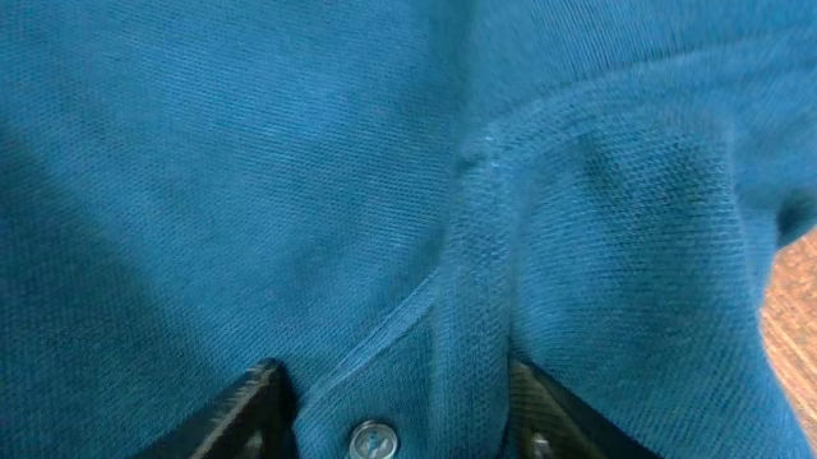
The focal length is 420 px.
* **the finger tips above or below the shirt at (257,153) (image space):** Below.
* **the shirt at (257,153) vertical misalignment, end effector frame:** Up: 4.5 centimeters.
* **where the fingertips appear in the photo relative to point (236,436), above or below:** Above.
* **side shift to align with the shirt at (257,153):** Left: 3.7 centimeters.
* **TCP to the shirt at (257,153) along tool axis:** 3.0 centimeters.
